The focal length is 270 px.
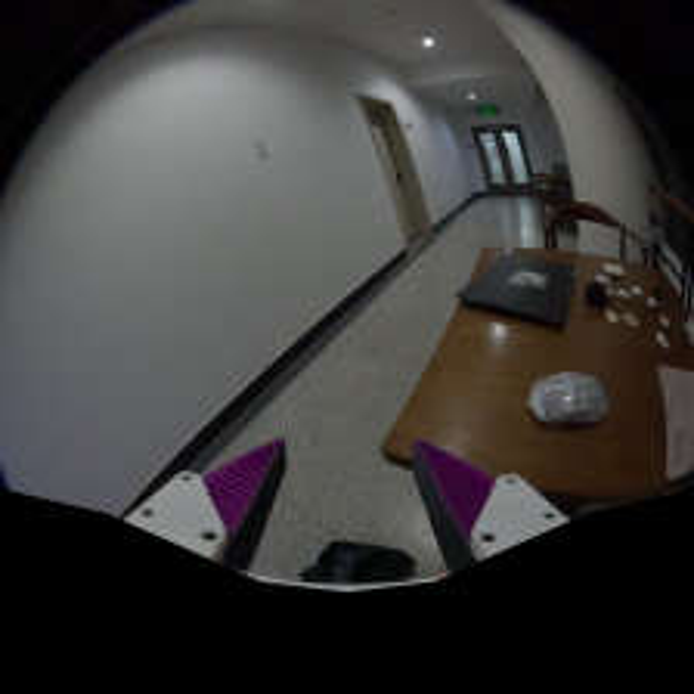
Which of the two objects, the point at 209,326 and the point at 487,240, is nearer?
the point at 209,326

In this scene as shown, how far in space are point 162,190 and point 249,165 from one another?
61.7cm

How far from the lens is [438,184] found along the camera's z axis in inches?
148.41

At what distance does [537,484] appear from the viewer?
0.635 ft

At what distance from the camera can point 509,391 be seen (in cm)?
30.4

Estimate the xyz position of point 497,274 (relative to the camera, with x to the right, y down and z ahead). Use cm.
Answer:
(34.7, -16.7, 54.6)

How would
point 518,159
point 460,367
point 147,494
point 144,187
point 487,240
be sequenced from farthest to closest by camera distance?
point 518,159 > point 487,240 > point 147,494 > point 144,187 > point 460,367

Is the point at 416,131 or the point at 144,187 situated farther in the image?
the point at 416,131

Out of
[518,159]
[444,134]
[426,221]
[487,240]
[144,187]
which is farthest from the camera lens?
[518,159]

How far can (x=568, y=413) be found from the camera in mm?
220

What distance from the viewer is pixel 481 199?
535.5 cm

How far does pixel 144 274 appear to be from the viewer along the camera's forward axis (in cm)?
108.5

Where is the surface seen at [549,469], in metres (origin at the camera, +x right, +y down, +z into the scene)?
(0.212, 0.129, 0.199)

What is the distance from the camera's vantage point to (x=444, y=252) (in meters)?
2.995

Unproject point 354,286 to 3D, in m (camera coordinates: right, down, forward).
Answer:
(0.066, -0.545, 2.449)

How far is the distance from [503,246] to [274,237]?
8.642 ft

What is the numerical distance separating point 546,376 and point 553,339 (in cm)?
9.1

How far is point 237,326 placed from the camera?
1610 mm

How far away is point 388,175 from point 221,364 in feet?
10.048

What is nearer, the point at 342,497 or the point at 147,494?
the point at 342,497

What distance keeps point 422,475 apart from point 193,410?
1678 mm

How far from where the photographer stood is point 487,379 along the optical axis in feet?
1.101

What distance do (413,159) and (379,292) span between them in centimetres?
225.7
